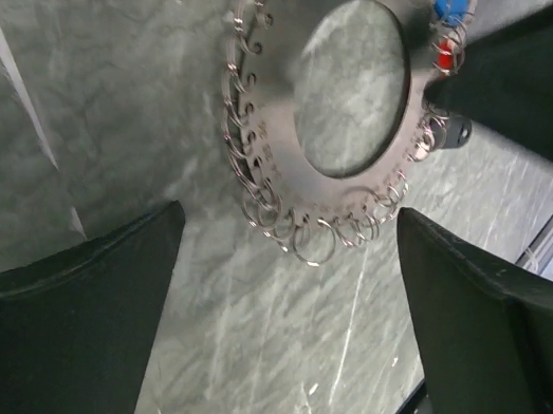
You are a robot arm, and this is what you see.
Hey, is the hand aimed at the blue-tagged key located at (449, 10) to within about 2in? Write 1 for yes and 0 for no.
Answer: 0
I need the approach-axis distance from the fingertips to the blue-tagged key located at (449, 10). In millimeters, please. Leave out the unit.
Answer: 143
